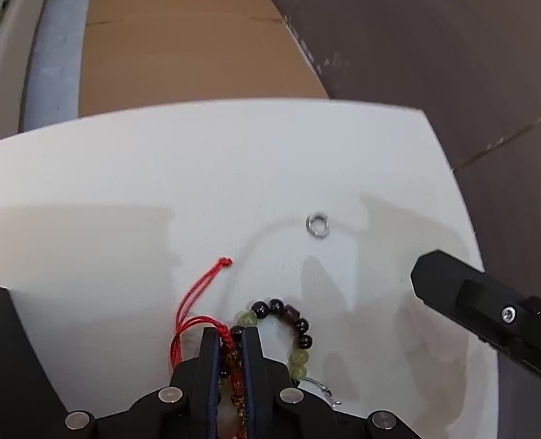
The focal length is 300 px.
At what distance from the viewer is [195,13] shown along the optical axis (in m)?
0.811

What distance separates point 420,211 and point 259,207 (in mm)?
118

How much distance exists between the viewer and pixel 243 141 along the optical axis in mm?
158

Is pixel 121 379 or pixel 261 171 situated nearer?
pixel 121 379

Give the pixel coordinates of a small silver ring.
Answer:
[317,224]

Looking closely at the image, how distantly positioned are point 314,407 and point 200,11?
1.092 metres

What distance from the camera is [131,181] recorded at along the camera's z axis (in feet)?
0.427

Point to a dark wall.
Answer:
(471, 40)

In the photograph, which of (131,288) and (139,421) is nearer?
(139,421)

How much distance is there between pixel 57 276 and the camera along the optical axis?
0.104 m

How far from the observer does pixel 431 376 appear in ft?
0.516

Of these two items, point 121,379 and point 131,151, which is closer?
point 121,379

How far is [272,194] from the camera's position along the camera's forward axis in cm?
15.4

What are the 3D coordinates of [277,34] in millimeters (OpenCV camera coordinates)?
(47, -636, 892)

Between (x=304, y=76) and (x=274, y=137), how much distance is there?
79.5 centimetres

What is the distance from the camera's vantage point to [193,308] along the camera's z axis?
0.123 meters

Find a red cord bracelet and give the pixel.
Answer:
[187,323]

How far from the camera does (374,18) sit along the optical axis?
61.4cm

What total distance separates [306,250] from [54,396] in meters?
0.136

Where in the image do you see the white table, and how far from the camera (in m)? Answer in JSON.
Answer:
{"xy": [79, 231], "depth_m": 0.114}

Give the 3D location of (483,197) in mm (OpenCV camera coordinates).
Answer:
(420, -57, 486)
